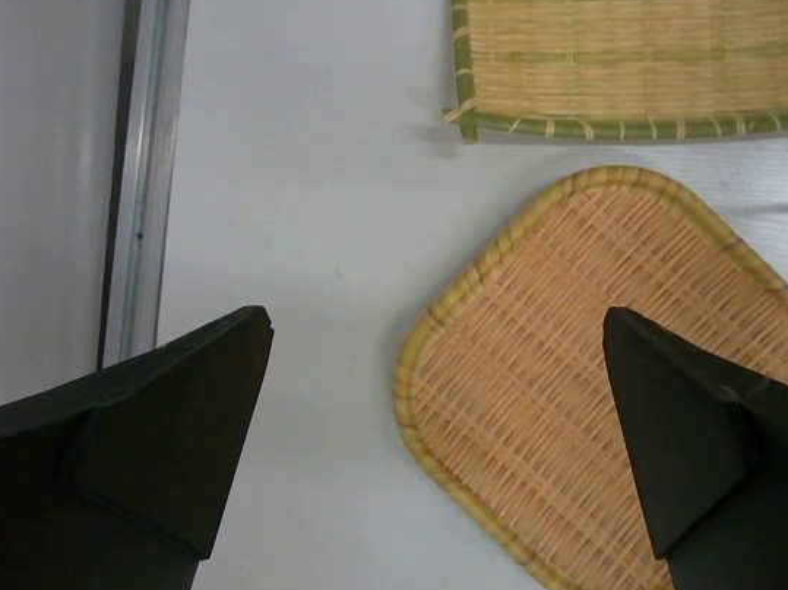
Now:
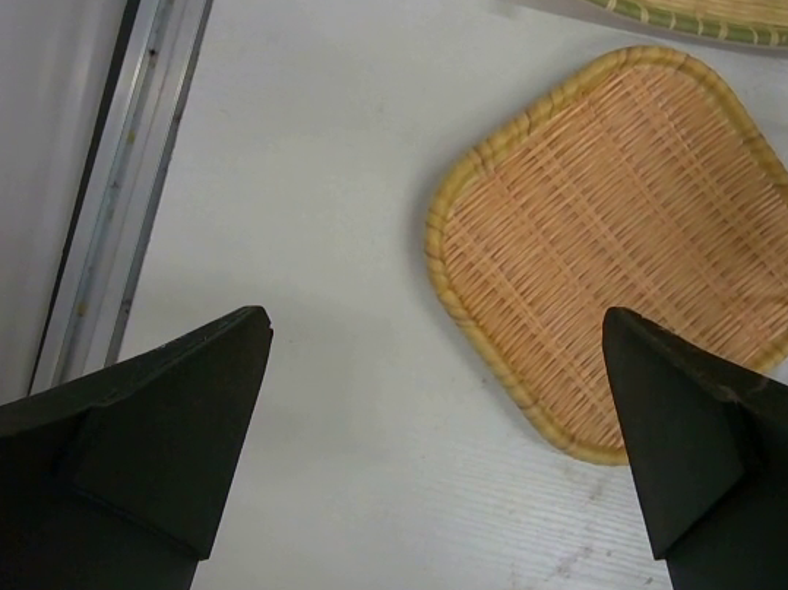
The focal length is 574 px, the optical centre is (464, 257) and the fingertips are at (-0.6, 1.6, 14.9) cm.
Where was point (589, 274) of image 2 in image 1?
[576, 409]
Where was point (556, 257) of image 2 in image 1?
[536, 398]
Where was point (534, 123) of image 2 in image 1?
[485, 273]
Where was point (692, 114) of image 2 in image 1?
[658, 228]
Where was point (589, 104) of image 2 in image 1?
[543, 239]
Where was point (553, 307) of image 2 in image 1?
[541, 449]
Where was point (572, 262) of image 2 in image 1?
[555, 399]
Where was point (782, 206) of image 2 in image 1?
[779, 311]
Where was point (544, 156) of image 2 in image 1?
[504, 301]
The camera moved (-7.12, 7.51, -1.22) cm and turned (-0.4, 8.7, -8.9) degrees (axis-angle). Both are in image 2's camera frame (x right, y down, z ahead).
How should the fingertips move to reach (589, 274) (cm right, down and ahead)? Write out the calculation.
Same point in image 1: (576, 409)
Lens distortion: small
With the camera's turn undone = (576, 409) rotated by (0.4, -8.7, 8.9) degrees = (464, 411)
Shift in y = 411 − 274 = 137 px
Pixels from centre = 411 − 257 = 154 px
Depth = (focal length × move down − pixels from centre × move ahead) ÷ shift = (574 × 7.51 − 154 × (-1.22)) ÷ 137 = (4310.74 − (-187.88)) ÷ 137 = 4498.62 ÷ 137 = 32.8 cm
Right of the camera = (x − centre x) × depth ÷ focal length = (589 − 464) × 32.8 ÷ 574 = 7.1 cm
Down from the camera = (y − centre y) × depth ÷ focal length = (274 − 257) × 32.8 ÷ 574 = 1.0 cm
From the fingertips = (right, down, depth) − fingertips = (7.1, 1.0, 32.8) − (-0.6, 1.6, 14.9) = (7.7, -0.6, 17.9) cm
Would the fingertips close on that exact spot? no
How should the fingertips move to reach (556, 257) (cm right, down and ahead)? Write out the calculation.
Same point in image 1: (536, 398)
Lens distortion: small
With the camera's turn undone = (536, 398) rotated by (0.4, -8.7, 8.9) degrees = (427, 396)
Shift in y = 396 − 257 = 139 px
Pixels from centre = 396 − 257 = 139 px
Depth = (focal length × move down − pixels from centre × move ahead) ÷ shift = (574 × 7.51 − 139 × (-1.22)) ÷ 139 = (4310.74 − (-169.58)) ÷ 139 = 4480.32 ÷ 139 = 32.2 cm
Right of the camera = (x − centre x) × depth ÷ focal length = (556 − 464) × 32.2 ÷ 574 = 5.2 cm
Down from the camera = (y − centre y) × depth ÷ focal length = (257 − 257) × 32.2 ÷ 574 = 0.0 cm
From the fingertips = (right, down, depth) − fingertips = (5.2, 0.0, 32.2) − (-0.6, 1.6, 14.9) = (5.8, -1.6, 17.3) cm
Would the fingertips close on that exact spot? no
